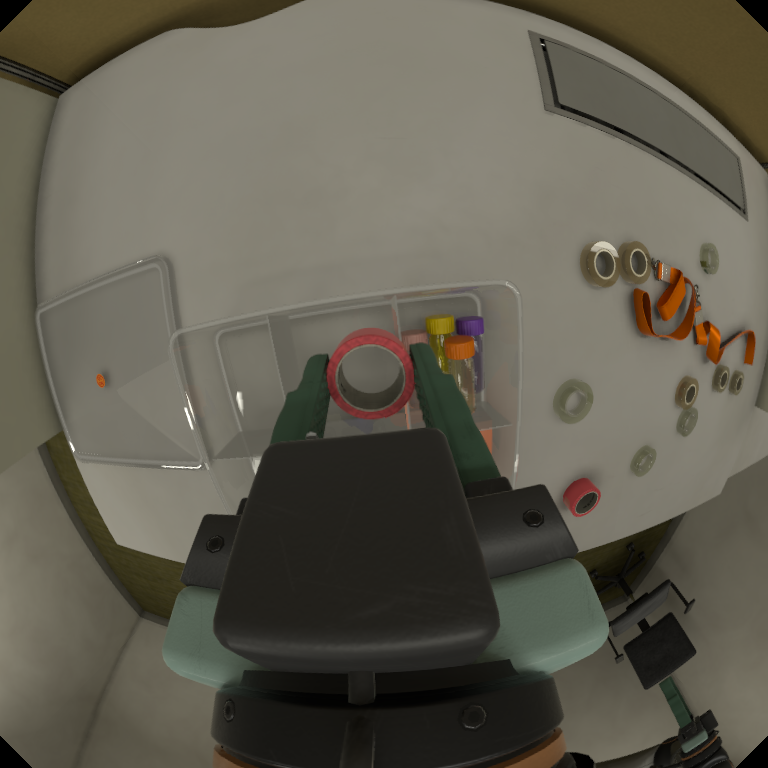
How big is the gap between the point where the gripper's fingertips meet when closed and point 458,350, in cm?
7.9

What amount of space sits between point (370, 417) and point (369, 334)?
0.04 m

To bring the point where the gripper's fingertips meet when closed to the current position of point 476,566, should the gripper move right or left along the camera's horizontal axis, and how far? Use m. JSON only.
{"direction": "right", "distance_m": 0.017}

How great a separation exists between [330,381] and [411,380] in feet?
0.13

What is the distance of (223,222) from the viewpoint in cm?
21.5

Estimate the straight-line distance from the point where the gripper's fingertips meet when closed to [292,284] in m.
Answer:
0.12

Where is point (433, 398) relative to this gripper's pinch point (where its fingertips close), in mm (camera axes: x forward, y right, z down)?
(-52, 26, 17)

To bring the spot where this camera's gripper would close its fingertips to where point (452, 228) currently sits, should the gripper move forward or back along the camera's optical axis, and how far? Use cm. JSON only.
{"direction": "forward", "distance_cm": 5.8}

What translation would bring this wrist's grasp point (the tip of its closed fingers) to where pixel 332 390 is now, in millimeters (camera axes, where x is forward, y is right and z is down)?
(-16, -18, 15)

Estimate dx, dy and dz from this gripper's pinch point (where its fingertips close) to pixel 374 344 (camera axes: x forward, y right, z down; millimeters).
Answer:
(-23, 3, -7)

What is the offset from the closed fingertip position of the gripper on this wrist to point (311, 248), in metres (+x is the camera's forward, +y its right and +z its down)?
(0.059, -0.050, -0.095)

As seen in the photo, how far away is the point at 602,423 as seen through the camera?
29.0 centimetres

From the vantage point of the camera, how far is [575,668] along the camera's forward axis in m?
1.31

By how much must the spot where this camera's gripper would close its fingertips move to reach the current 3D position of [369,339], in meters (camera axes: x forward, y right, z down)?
(-0.024, 0.001, -0.009)

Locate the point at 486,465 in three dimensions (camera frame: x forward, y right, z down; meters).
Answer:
(0.083, 0.029, 0.023)

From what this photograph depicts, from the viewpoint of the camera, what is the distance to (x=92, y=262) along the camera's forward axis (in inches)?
8.29

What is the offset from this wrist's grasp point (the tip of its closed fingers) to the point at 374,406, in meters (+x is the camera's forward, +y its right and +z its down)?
(-0.009, 0.003, 0.023)

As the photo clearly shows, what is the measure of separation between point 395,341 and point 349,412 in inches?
1.65

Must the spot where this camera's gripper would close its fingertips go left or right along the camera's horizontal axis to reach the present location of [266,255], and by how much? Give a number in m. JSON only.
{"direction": "left", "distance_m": 0.088}

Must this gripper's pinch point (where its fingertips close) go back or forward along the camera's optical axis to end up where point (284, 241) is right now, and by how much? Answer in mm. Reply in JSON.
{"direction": "forward", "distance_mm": 56}
